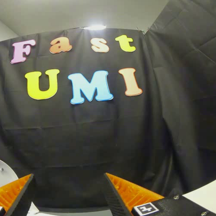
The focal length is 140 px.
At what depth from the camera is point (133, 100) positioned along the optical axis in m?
1.194

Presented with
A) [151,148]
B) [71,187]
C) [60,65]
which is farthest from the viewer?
[60,65]

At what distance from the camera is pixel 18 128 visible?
966 mm

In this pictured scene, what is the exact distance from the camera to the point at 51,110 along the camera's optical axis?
106.8 centimetres

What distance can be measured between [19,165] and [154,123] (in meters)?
1.195

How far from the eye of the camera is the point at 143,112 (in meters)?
1.171

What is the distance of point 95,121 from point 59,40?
111.5 cm

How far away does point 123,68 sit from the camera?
129.1cm

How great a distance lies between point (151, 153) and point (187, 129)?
0.399 m

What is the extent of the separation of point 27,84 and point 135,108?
99.3 cm

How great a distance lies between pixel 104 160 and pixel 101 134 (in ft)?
0.773

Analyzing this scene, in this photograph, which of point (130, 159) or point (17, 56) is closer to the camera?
point (130, 159)

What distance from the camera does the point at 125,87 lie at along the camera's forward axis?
1226mm

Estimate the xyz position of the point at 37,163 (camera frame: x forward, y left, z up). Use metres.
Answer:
(0.924, 0.534, -0.504)

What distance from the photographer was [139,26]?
2.805 m

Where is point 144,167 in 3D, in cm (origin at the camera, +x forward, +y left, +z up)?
(106.1, -33.7, -54.9)

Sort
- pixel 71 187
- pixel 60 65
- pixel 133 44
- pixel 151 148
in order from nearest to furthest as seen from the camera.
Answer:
pixel 71 187
pixel 151 148
pixel 60 65
pixel 133 44

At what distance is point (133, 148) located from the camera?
1080 millimetres

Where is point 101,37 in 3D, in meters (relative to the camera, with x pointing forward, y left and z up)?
(1.411, 0.017, 0.908)

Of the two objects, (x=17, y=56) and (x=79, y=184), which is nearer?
(x=79, y=184)

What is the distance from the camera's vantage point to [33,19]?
2.452 meters

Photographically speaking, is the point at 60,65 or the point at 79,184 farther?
the point at 60,65

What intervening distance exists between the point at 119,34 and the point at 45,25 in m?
2.515
